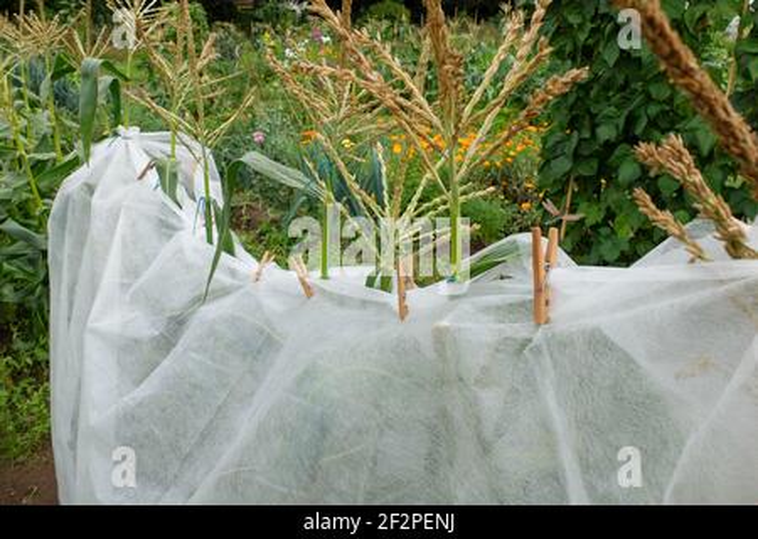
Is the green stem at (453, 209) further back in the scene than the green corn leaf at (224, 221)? no
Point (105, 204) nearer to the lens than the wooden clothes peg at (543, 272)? no
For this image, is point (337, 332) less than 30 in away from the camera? no
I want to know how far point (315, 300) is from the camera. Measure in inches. Its depth is about 49.1 in.
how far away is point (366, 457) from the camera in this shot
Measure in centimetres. Roughly 111.2 cm from the viewpoint.
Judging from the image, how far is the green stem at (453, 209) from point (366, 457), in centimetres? It's about 22.7 cm.
